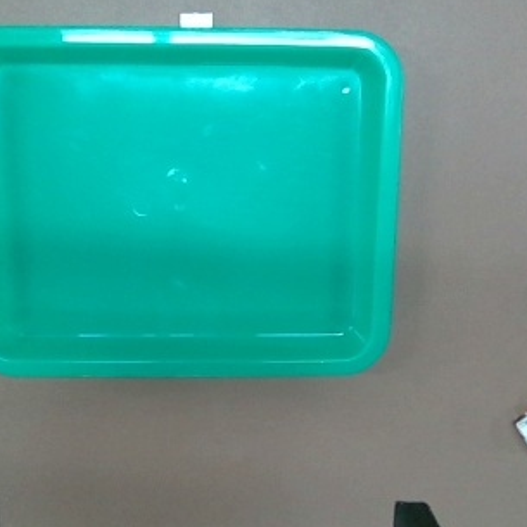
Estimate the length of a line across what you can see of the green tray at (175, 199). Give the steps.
Real span ≈ 26.3 cm
Edges: (174, 28), (174, 375)
Apparent span = 375 - 28 = 347 px
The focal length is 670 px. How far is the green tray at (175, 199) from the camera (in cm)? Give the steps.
Distance from the camera = focal length * real span / apparent span = 670 * 26.3 / 347 = 50.8 cm
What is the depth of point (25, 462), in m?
0.576
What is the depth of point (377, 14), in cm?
50.9
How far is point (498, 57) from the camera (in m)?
0.519
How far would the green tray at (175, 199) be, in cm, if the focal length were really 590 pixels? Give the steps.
Distance from the camera = focal length * real span / apparent span = 590 * 26.3 / 347 = 44.7 cm
